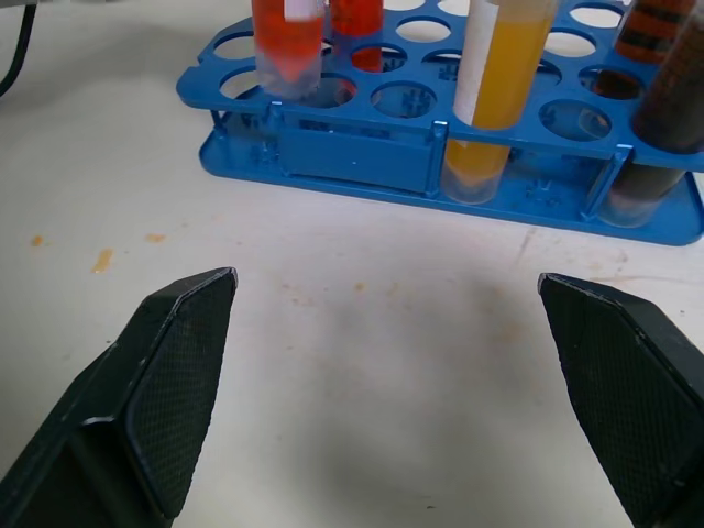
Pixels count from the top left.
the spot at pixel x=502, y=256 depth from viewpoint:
0.194 m
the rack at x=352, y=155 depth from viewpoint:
0.200 m
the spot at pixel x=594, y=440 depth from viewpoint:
0.078 m
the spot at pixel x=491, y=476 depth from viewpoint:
0.137 m
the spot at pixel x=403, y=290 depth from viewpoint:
0.185 m
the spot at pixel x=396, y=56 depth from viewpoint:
0.223 m
